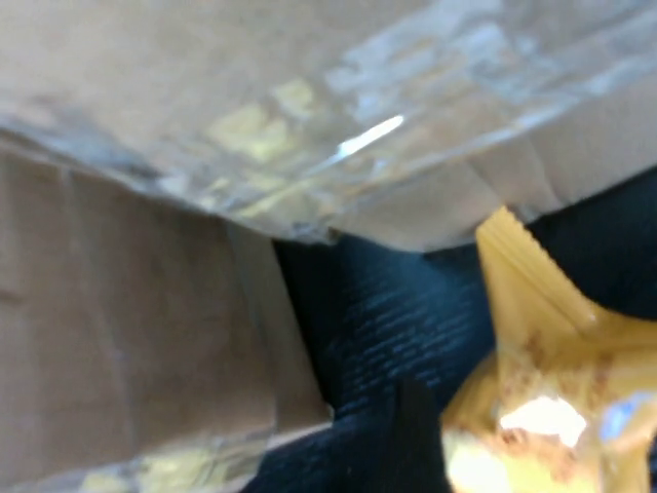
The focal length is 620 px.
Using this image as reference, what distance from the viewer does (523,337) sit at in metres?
0.154

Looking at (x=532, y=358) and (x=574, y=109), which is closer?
(x=574, y=109)

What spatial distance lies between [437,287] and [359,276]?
2.7 centimetres

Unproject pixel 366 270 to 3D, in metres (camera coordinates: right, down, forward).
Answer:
(0.014, 0.004, 0.210)

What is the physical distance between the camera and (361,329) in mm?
209

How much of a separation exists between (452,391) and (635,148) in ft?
0.285

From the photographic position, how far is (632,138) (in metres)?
0.151

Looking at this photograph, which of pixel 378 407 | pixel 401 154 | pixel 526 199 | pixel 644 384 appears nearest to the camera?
pixel 401 154

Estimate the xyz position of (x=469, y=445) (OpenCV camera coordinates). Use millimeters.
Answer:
(35, 45, 153)

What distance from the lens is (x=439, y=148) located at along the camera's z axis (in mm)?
114

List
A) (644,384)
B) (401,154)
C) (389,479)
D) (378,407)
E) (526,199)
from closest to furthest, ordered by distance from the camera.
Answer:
(389,479)
(401,154)
(644,384)
(526,199)
(378,407)

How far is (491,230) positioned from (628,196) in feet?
0.164

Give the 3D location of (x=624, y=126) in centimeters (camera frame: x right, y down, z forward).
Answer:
(6.7, -3.0, 14.0)

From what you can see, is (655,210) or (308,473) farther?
(308,473)

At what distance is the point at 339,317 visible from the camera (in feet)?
0.697

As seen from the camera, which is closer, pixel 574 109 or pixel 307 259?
pixel 574 109

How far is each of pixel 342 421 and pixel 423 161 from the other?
0.116m

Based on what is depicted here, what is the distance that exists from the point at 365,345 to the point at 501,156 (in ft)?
0.313

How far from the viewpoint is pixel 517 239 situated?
15.9cm

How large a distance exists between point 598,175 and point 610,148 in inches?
0.75

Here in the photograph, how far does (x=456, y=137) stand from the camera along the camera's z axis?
0.364 feet

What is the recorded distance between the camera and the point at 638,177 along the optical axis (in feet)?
0.596

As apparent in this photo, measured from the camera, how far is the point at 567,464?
143 mm
